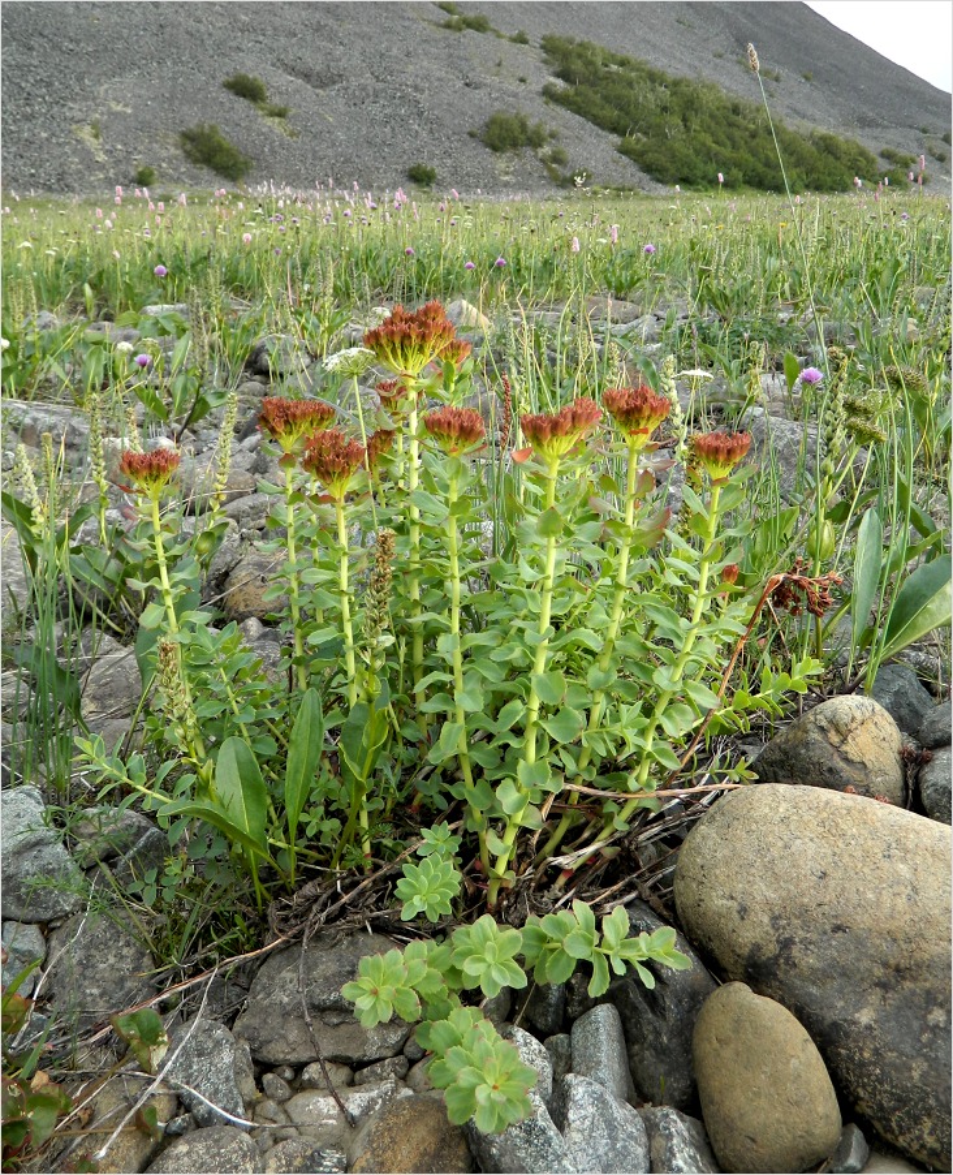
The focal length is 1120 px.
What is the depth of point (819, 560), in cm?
79.5
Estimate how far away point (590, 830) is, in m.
0.659
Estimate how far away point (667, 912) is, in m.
0.641
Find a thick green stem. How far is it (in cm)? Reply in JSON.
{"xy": [534, 693], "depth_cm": 57.1}
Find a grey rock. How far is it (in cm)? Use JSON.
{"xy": [323, 1005], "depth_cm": 60.8}
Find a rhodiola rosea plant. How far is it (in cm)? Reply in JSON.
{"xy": [461, 674], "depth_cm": 60.3}
